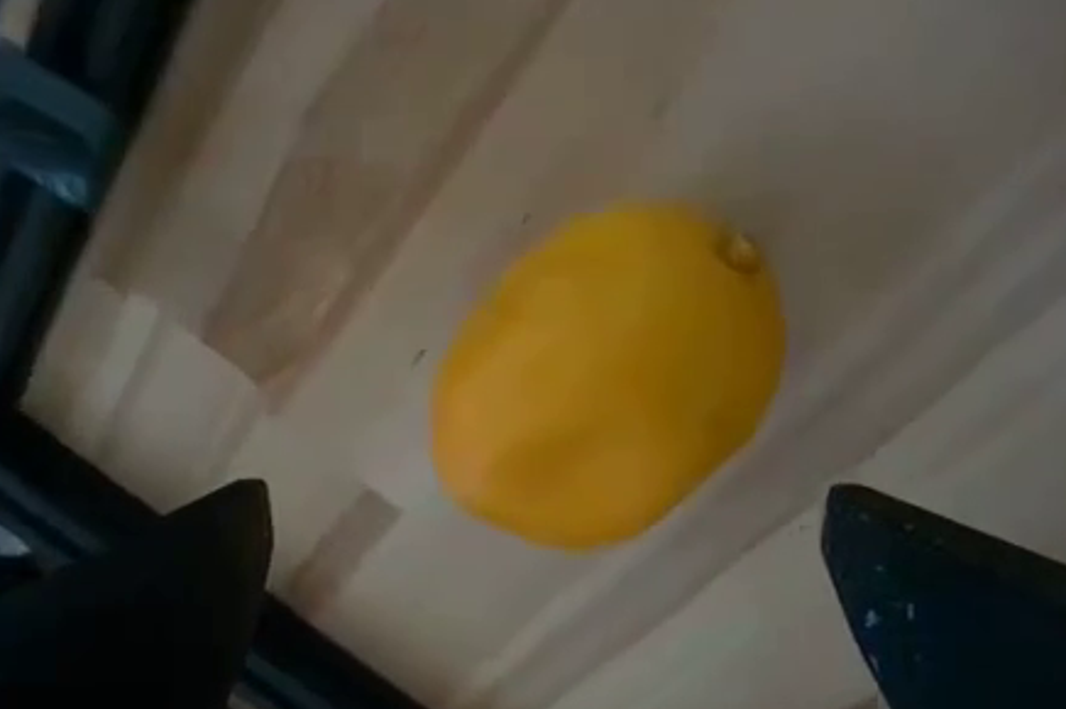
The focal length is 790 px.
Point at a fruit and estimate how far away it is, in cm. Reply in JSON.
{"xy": [610, 377], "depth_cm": 12.6}
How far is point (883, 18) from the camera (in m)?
0.137
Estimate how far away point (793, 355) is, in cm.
16.4
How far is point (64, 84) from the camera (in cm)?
15.4
